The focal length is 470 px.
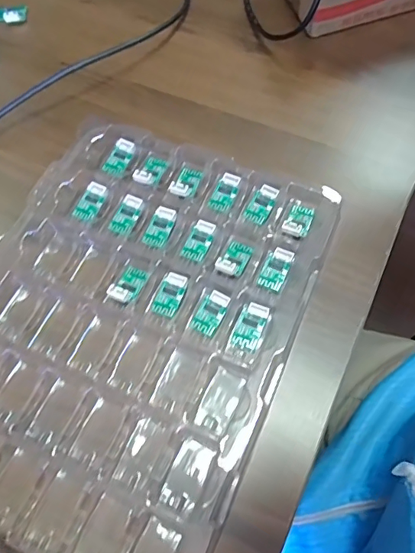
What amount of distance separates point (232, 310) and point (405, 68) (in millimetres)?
270

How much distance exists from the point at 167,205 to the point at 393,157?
179mm

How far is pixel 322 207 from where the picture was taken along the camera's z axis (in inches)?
12.49

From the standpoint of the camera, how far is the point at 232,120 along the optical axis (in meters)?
0.39

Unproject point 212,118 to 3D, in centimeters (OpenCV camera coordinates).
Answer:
(0.4, -13.1, 38.6)

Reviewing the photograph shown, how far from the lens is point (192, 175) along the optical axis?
1.179 feet

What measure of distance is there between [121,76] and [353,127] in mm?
206

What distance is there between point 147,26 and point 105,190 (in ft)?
0.65

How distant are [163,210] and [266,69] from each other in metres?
0.17

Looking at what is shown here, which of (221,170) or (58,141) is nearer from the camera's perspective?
(221,170)

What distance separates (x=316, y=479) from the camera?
374mm

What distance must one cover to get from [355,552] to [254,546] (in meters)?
0.15

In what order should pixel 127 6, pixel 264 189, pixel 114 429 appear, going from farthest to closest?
pixel 127 6 → pixel 264 189 → pixel 114 429

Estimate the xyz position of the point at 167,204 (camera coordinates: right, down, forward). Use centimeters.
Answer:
(-2.8, -5.3, 34.4)

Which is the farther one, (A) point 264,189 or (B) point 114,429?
(A) point 264,189

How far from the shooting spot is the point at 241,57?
414 mm

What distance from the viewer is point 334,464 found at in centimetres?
36.8

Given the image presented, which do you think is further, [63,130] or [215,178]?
[63,130]

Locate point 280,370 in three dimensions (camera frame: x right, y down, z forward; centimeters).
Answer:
(4.5, 5.8, 29.3)

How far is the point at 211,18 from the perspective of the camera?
0.44 metres

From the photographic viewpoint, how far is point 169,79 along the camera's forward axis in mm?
411

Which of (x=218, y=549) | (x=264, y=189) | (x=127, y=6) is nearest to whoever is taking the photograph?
(x=218, y=549)

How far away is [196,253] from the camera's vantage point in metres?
0.33
